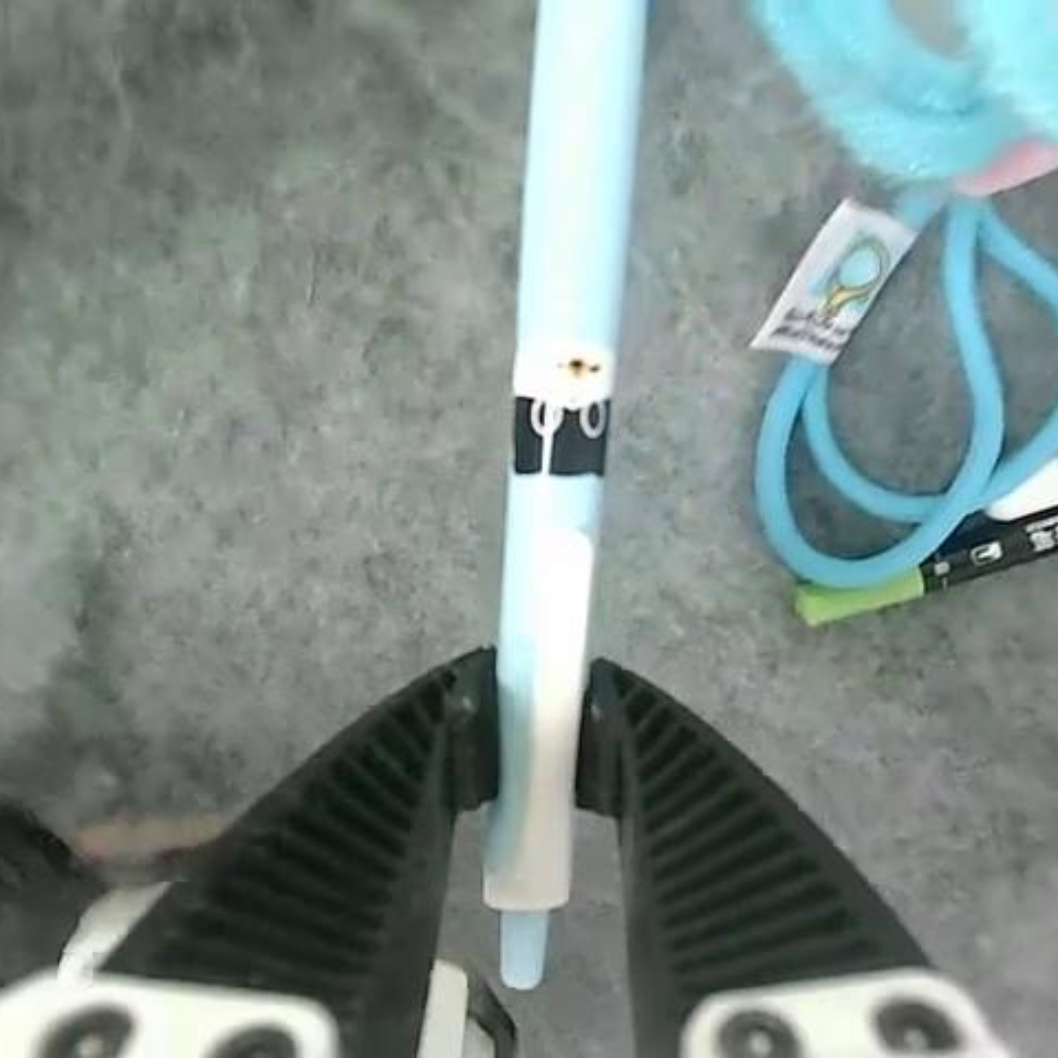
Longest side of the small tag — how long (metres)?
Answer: 0.031 m.
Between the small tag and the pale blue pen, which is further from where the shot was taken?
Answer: The small tag.
